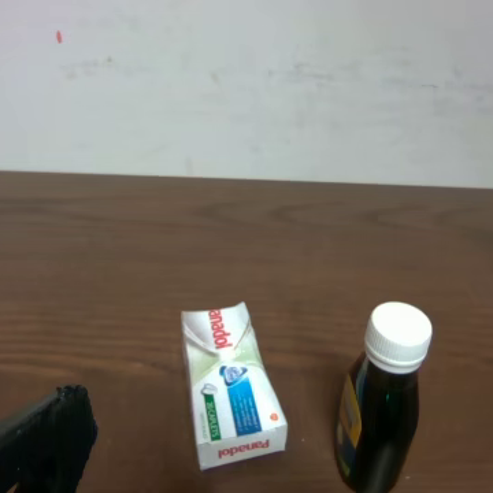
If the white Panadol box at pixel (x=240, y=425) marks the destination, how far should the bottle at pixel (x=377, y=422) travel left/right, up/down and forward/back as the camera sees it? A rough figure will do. left: 3 inches; down: 0 inches; forward: 1 inch
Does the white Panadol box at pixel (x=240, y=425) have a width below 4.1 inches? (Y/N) Y
